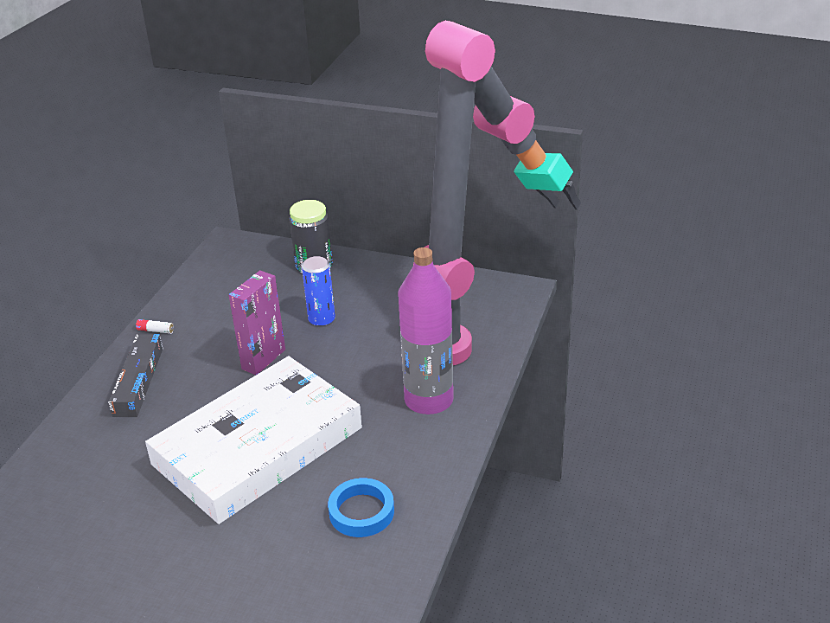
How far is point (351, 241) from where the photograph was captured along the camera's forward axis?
97.12 inches

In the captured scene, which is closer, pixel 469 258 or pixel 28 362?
pixel 469 258

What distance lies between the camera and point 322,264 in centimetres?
203.0

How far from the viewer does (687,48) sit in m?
4.792

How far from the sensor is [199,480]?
1.696 metres

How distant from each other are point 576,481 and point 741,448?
0.449 metres

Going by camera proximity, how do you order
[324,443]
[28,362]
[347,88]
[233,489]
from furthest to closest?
1. [347,88]
2. [28,362]
3. [324,443]
4. [233,489]

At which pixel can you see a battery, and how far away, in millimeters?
[155, 326], 2088 millimeters

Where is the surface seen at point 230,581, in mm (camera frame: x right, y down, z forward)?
(-276, 403, 1603)

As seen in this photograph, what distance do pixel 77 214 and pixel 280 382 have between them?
2.240m

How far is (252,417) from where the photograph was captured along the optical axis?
5.939 feet

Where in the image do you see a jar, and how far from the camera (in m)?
[309, 232], 2.168 m

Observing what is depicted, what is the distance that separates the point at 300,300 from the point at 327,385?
34.3 cm

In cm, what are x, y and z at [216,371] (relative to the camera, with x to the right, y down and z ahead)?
(-37.0, 11.2, 199.7)

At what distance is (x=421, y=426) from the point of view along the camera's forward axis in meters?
1.857

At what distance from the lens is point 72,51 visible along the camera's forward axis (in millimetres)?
5029

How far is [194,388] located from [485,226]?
0.736 m

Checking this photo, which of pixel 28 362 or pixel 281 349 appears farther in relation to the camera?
pixel 28 362

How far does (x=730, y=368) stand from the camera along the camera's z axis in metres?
3.027
